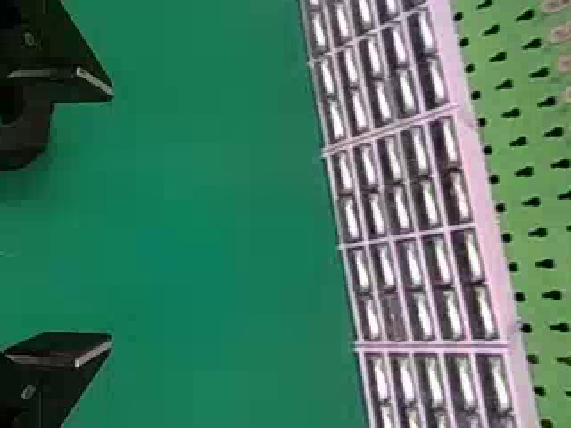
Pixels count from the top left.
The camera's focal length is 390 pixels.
- Depth estimate for the nut at pixel column 9, row 148, please.
- It's about 9.7 in away.
- What's the depth to pixel column 288, row 34?
- It's roughly 25.7 in from the lens.
- Which sits in front relative to the camera, pixel column 407, row 400 or pixel column 207, row 88?
- Pretty sure it's pixel column 207, row 88.
- If I'm looking through this camera, how far away is pixel column 227, row 329?
- Somewhere near 16.8 in.
- need distance pixel column 227, row 329 to the nut at pixel column 9, row 148
- Just about 10.7 in.
